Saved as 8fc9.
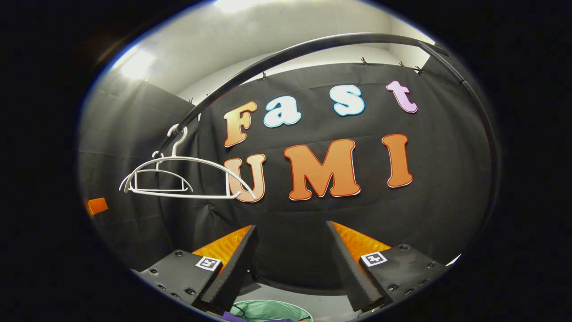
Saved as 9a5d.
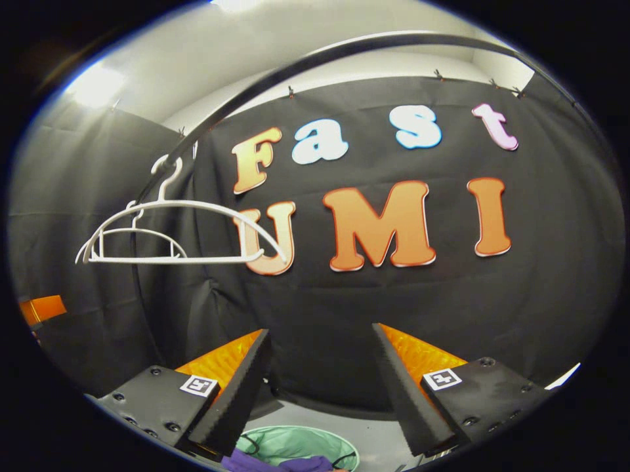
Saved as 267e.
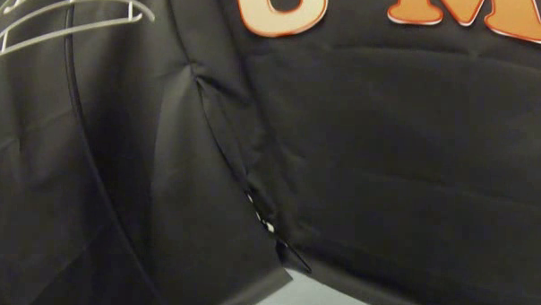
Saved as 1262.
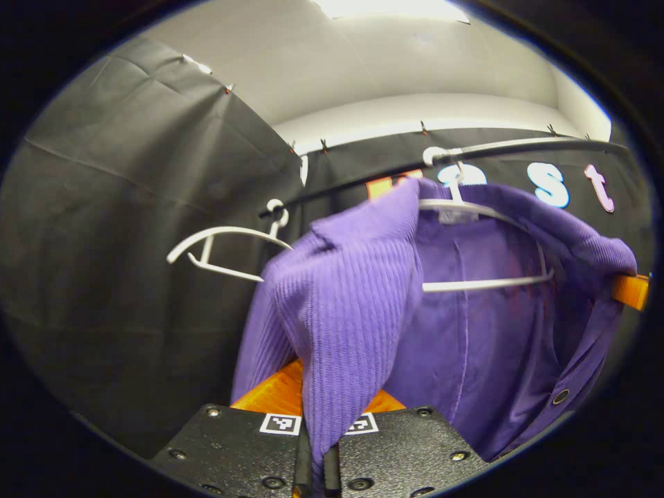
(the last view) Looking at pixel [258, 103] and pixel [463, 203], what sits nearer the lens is pixel [463, 203].
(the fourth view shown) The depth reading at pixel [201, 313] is 49.2cm.
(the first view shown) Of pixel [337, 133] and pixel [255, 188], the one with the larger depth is pixel [255, 188].
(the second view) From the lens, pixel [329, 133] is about 80.1cm away.
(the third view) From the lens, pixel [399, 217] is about 72.3cm away.
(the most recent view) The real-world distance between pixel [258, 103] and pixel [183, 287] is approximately 236.7cm.
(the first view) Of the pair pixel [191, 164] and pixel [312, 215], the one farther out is pixel [191, 164].
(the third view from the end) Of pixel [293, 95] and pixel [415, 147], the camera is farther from pixel [293, 95].
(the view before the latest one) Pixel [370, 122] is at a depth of 69.5cm.
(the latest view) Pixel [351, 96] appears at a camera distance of 178.3cm.
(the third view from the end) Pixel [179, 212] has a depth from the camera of 90.1cm.
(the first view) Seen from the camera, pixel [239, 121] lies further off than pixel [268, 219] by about 16.4cm.
